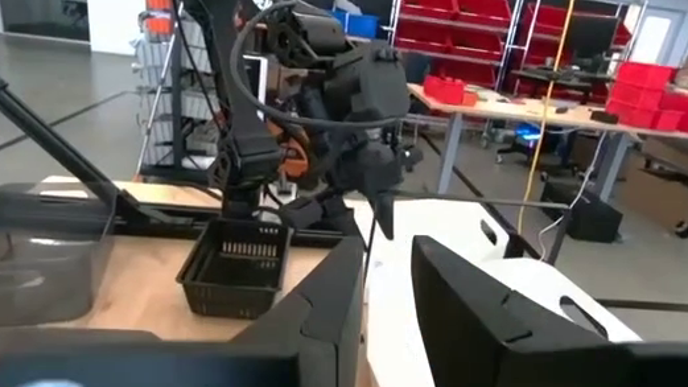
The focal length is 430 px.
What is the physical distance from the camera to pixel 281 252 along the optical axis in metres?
0.559

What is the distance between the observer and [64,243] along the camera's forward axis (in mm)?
546

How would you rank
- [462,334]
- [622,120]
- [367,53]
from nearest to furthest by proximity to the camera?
[462,334] → [367,53] → [622,120]

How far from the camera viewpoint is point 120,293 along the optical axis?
497mm

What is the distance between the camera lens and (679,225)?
2.910 m

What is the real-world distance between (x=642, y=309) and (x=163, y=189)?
2.293 metres

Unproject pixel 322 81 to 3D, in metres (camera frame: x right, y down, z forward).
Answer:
(-0.022, -0.116, 0.437)

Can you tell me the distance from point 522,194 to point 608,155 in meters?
0.613

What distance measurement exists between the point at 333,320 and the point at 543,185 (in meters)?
3.617

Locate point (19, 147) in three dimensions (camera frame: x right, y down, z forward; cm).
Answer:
(-210.0, -29.9, 272.3)

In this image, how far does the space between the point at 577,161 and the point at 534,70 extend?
0.825 meters

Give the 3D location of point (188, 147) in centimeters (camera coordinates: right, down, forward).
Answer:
(-96.0, -28.6, 261.6)

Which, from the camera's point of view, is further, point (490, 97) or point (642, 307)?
point (490, 97)

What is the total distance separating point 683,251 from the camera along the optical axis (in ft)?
8.948

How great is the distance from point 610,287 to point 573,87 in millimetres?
1804

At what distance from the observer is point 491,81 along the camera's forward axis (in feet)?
12.497

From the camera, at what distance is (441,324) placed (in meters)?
0.082

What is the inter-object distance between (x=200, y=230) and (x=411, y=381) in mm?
376

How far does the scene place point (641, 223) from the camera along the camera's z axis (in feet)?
9.989

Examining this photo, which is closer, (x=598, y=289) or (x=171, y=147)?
(x=598, y=289)

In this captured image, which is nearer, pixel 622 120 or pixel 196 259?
pixel 196 259

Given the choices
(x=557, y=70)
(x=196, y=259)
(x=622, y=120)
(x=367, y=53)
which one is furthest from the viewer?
(x=557, y=70)

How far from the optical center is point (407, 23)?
3.680m
